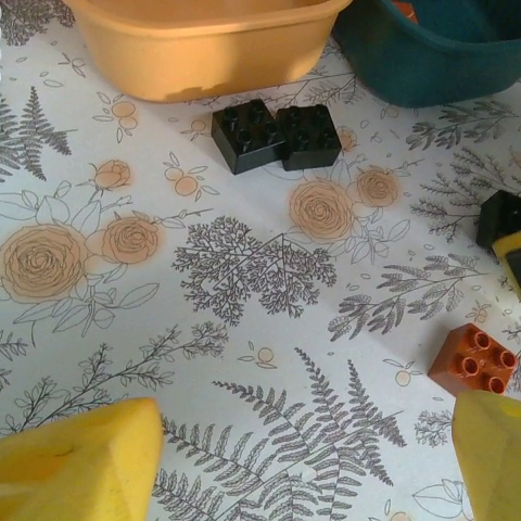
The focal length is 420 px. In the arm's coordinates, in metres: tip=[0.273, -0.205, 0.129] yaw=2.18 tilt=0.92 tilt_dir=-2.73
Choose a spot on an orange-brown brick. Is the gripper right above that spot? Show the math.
Orange-brown brick: at (472, 360)
Where the gripper would land: (246, 438)
Error right in the image ≈ 0.108 m
Error up in the image ≈ 0.034 m
Image right, in the arm's axes = (cos(yaw), sin(yaw)) = (cos(2.18), sin(2.18)) = (-0.572, 0.820)
Image up, in the arm's axes = (-sin(yaw), cos(yaw)) = (-0.820, -0.572)
Move = error right × image right + error up × image up = 0.108 × (-0.572, 0.820) + 0.034 × (-0.820, -0.572) = (-0.090, 0.069) m
Target = tip + move = (0.273, -0.205) + (-0.090, 0.069) = (0.183, -0.136) m
Distance to move = √((-0.090)² + 0.069²) = 0.113 m
Lined up (within 0.02 m)? 0.113 ≥ 0.02, so no
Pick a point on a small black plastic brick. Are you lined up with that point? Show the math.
Small black plastic brick: at (245, 132)
Where the gripper would land: (246, 438)
Error right in the image ≈ -0.010 m
Error up in the image ≈ 0.151 m
Image right, in the arm's axes = (cos(yaw), sin(yaw)) = (cos(2.18), sin(2.18)) = (-0.572, 0.820)
Image up, in the arm's axes = (-sin(yaw), cos(yaw)) = (-0.820, -0.572)
Move = error right × image right + error up × image up = -0.010 × (-0.572, 0.820) + 0.151 × (-0.820, -0.572) = (-0.118, -0.095) m
Target = tip + move = (0.273, -0.205) + (-0.118, -0.095) = (0.155, -0.300) m
Distance to move = √((-0.118)² + (-0.095)²) = 0.151 m
Lined up (within 0.02 m)? 0.151 ≥ 0.02, so no
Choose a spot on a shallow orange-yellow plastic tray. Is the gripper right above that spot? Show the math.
Shallow orange-yellow plastic tray: at (166, 51)
Where the gripper would land: (246, 438)
Error right in the image ≈ -0.053 m
Error up in the image ≈ 0.170 m
Image right, in the arm's axes = (cos(yaw), sin(yaw)) = (cos(2.18), sin(2.18)) = (-0.572, 0.820)
Image up, in the arm's axes = (-sin(yaw), cos(yaw)) = (-0.820, -0.572)
Move = error right × image right + error up × image up = -0.053 × (-0.572, 0.820) + 0.170 × (-0.820, -0.572) = (-0.109, -0.141) m
Target = tip + move = (0.273, -0.205) + (-0.109, -0.141) = (0.164, -0.346) m
Distance to move = √((-0.109)² + (-0.141)²) = 0.178 m
Lined up (within 0.02 m)? 0.178 ≥ 0.02, so no
